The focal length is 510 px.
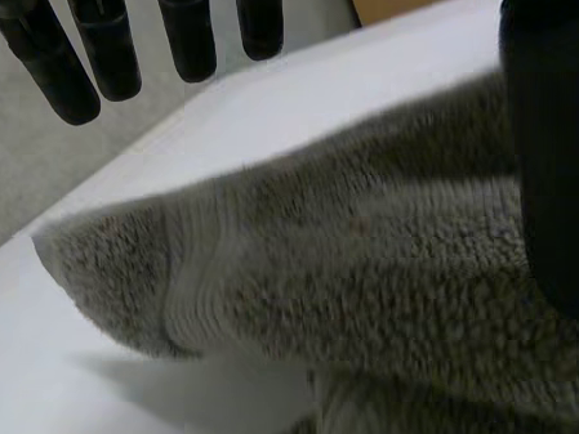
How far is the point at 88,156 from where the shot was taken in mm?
703

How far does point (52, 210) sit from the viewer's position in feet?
2.078

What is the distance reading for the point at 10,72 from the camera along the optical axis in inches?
24.65

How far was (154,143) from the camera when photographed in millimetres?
717

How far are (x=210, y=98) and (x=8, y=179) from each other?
339mm

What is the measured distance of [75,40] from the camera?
2.304 feet

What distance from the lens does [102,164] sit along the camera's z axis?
2.353 feet

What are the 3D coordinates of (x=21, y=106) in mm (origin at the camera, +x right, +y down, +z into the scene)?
(-345, -143, 634)

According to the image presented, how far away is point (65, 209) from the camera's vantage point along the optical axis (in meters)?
0.616

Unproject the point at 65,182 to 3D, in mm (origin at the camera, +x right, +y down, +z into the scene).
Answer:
(-304, -47, 673)

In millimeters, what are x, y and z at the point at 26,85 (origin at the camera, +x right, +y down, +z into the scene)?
(-341, -171, 640)

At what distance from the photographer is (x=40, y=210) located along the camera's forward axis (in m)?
0.643

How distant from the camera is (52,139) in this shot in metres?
0.663
